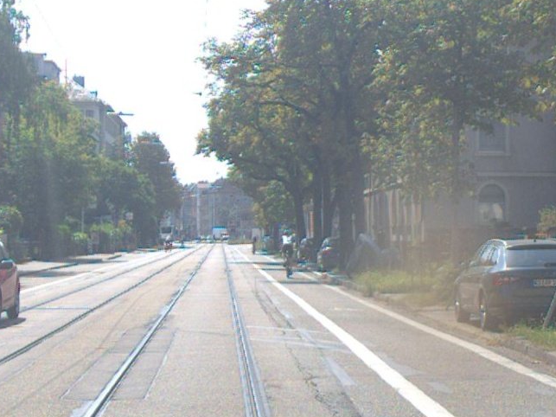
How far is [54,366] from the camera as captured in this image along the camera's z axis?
54.2 ft

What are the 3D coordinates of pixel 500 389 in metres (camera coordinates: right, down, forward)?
(2.28, 1.77, 14.25)

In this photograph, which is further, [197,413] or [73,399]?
[73,399]

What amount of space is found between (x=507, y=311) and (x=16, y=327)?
844cm

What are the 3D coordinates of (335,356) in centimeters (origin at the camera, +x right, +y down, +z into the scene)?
(74, 184, 1813)

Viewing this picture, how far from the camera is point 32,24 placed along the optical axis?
67958 mm

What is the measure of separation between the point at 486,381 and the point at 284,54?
1524 inches

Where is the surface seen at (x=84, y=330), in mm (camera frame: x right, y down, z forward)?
(-3242, 1946, 23321)

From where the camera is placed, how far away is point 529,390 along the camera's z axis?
14157 mm

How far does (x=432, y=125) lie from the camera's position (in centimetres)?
3295

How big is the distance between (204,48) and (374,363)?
39.4 m

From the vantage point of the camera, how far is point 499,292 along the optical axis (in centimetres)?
2306

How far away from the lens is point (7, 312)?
24.7 m

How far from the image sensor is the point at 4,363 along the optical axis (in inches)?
677

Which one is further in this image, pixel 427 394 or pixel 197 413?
pixel 427 394

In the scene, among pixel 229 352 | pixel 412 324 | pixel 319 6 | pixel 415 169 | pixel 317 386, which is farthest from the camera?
pixel 319 6

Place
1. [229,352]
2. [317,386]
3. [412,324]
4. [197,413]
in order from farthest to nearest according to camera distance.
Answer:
[412,324], [229,352], [317,386], [197,413]

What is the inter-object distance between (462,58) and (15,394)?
2033cm

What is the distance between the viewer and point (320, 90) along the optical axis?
53315 millimetres

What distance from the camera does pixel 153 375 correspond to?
1554 cm

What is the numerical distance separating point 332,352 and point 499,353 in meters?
2.33

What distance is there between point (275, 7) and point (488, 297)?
102ft

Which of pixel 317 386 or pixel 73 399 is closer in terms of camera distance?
pixel 73 399
